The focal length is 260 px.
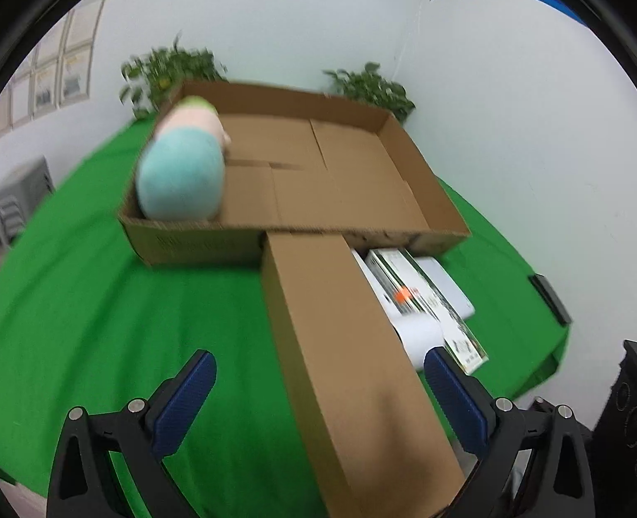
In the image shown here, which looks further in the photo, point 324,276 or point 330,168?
point 330,168

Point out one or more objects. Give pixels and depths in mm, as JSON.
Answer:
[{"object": "long closed cardboard box", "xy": [344, 353], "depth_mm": 160}, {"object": "green-and-white carton", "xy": [431, 304], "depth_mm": 246}, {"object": "wide open cardboard tray", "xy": [436, 184], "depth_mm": 392}, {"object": "white hair dryer", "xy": [417, 335], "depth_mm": 189}, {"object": "plush toy", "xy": [183, 171], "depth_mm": 217}]

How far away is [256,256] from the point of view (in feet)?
0.89

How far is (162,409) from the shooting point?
5.8 cm

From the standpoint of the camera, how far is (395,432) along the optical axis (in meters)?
0.12

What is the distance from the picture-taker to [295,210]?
1.151 feet

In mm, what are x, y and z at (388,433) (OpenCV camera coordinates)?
(42, 103, 121)

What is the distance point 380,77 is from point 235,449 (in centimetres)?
142.5

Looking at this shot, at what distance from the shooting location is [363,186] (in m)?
0.43

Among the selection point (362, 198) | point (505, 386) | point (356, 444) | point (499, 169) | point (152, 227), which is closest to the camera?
point (356, 444)

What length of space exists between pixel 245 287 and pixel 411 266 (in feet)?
0.63

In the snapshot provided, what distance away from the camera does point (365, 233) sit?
27.5cm

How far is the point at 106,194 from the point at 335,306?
457 mm

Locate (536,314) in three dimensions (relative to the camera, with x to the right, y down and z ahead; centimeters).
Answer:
(46.8, 10.8, 38.8)

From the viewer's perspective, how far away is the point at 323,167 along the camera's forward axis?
42.7cm

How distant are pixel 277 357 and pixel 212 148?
0.24 meters

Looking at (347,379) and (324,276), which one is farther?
(324,276)

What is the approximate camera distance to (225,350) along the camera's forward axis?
19.7cm
